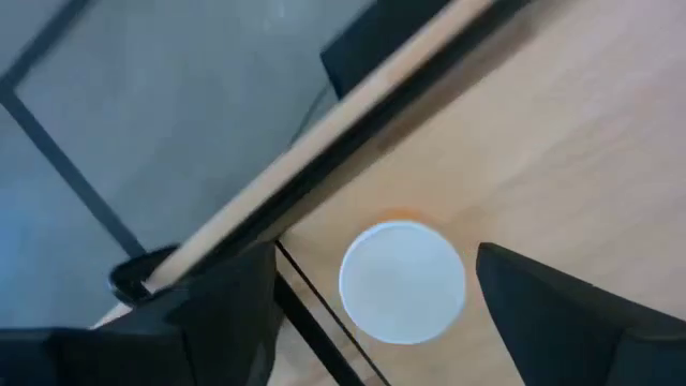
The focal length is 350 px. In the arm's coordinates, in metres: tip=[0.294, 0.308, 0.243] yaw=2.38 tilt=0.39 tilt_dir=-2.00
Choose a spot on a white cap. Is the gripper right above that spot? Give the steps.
White cap: at (402, 281)
Going straight down, the gripper lands at: (380, 250)
Gap right in the image ~ 0.008 m
Gap up in the image ~ -0.012 m
Image right, in the arm's axes = (cos(yaw), sin(yaw)) = (cos(2.38), sin(2.38)) = (-0.724, 0.690)
Image up, in the arm's axes = (-sin(yaw), cos(yaw)) = (-0.690, -0.724)
Move = gap right * image right + gap up * image up = 0.008 * (-0.724, 0.690) + (-0.012) * (-0.690, -0.724) = (0.002, 0.014) m
Target = tip + move = (0.294, 0.308) + (0.002, 0.014) = (0.296, 0.322) m
Distance to move = sqrt(0.002**2 + 0.014**2) = 0.014 m
Lined up (within 0.02 m)? 0.014 < 0.02, so yes
